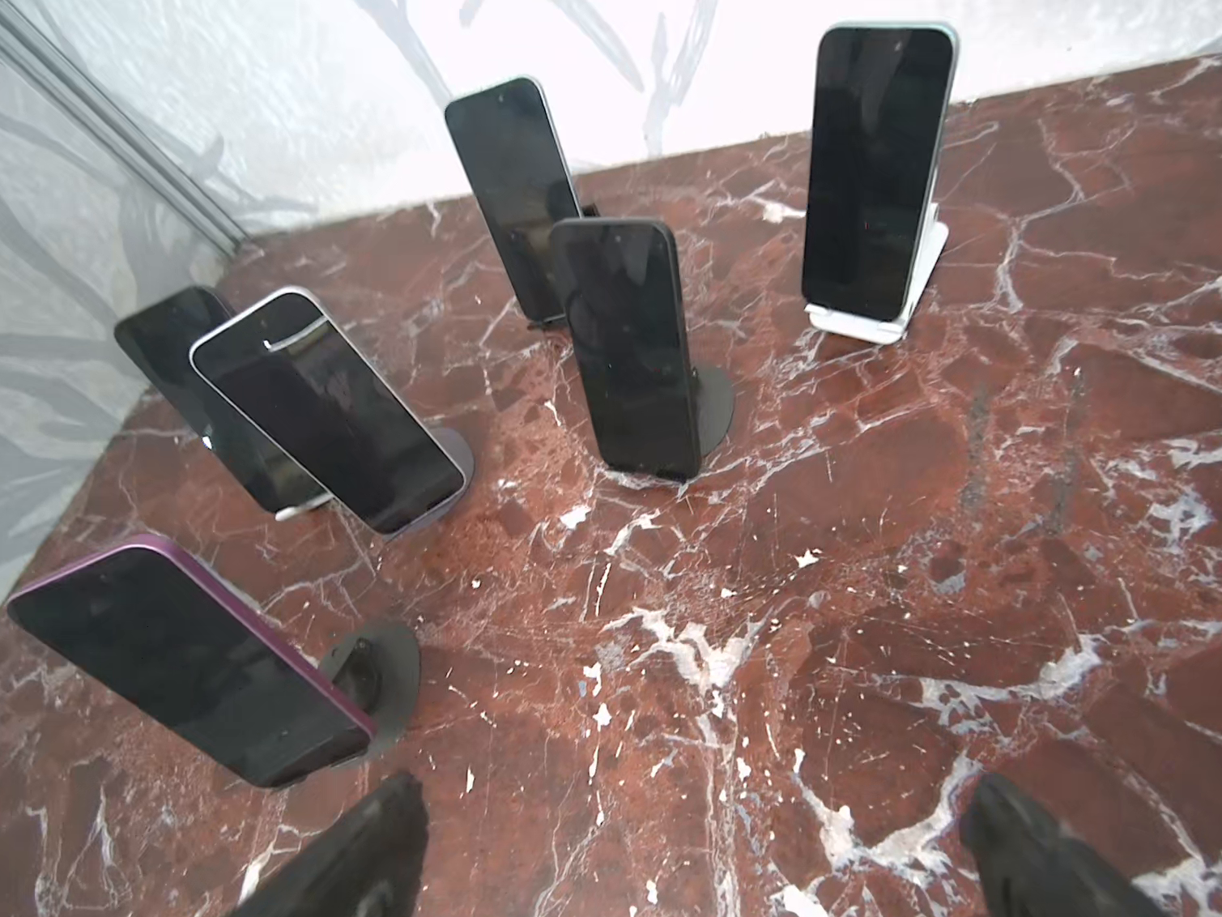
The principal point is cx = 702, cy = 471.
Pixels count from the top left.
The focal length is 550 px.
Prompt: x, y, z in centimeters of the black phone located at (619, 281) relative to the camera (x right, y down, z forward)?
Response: (-3.6, -9.9, 28.4)

